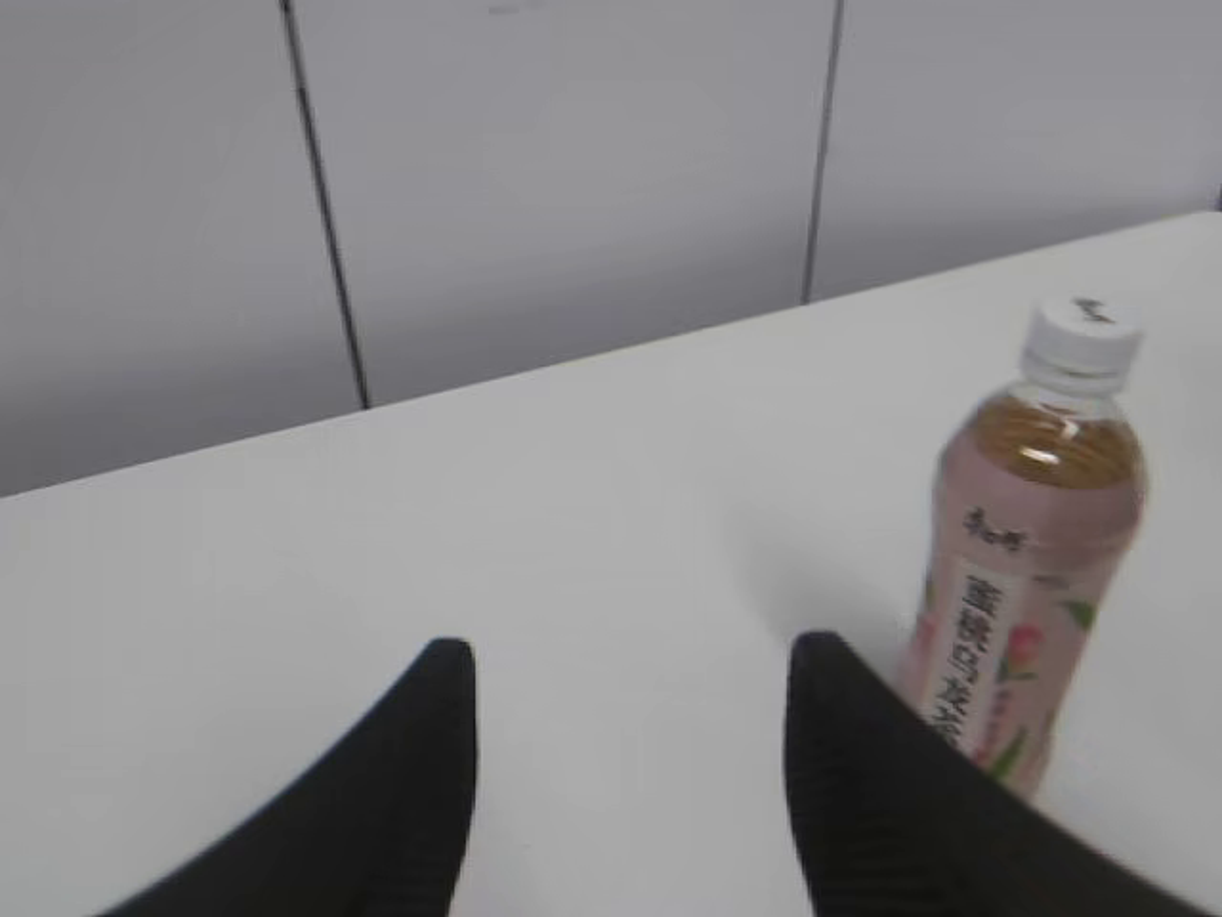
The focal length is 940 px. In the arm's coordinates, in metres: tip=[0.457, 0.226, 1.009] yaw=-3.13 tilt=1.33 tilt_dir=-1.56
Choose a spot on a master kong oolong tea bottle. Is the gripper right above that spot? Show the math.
Master kong oolong tea bottle: at (1026, 574)
Where the gripper would land: below the image
Gap right in the image ≈ 0.129 m
Gap up in the image ≈ 0.141 m
Image right, in the arm's axes = (cos(yaw), sin(yaw)) = (cos(-3.13), sin(-3.13)) = (-1.000, -0.012)
Image up, in the arm's axes = (-sin(yaw), cos(yaw)) = (0.012, -1.000)
Move = gap right × image right + gap up × image up = 0.129 × (-1.000, -0.012) + 0.141 × (0.012, -1.000) = (-0.127, -0.143) m
New position = tip + move = (0.457, 0.226) + (-0.127, -0.143) = (0.330, 0.083) m
Distance to move = √((-0.127)² + (-0.143)²) = 0.191 m
Lined up (within 0.02 m)? 0.191 ≥ 0.02, so no
